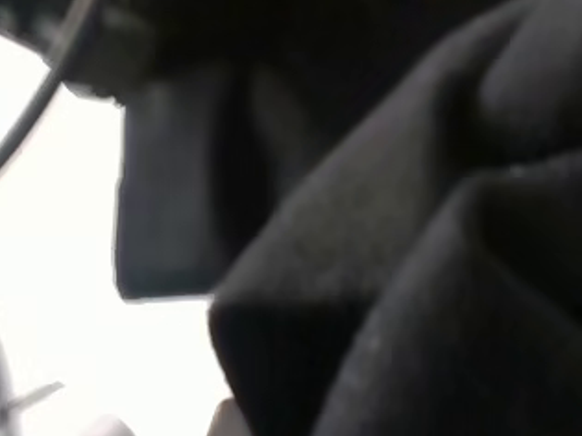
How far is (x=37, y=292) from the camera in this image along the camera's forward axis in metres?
0.494

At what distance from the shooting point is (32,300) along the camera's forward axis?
50.1cm

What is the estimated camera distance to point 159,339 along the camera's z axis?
42.2 cm

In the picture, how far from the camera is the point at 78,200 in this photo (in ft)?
1.475

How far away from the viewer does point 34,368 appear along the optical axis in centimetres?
51.2

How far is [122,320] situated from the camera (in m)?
0.441

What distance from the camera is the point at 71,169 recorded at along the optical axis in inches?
17.69

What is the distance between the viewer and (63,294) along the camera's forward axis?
47.6 cm
